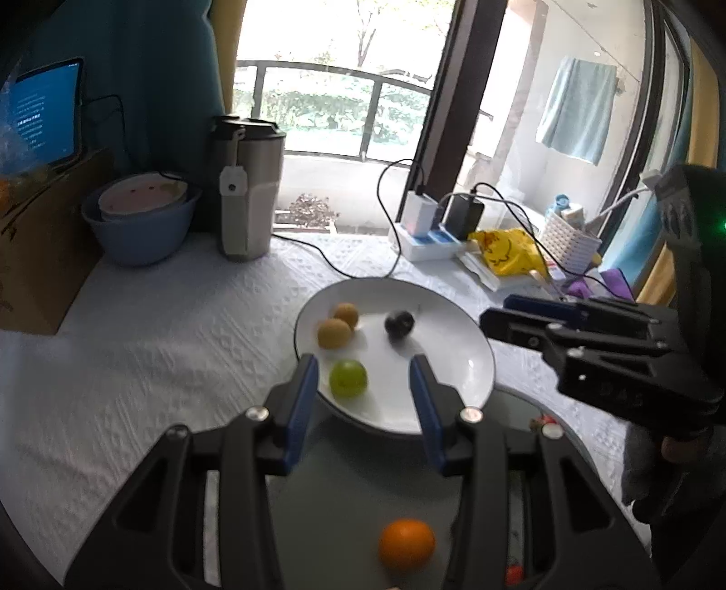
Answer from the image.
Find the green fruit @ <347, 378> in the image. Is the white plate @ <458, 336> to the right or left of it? Right
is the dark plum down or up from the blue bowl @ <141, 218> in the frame Down
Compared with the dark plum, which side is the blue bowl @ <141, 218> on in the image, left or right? Left
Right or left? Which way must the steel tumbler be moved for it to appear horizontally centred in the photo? Right
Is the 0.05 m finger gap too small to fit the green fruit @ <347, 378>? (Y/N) N
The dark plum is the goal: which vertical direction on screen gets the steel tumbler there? Down
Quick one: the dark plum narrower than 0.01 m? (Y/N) N
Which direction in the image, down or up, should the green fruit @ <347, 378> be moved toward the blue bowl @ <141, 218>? Up
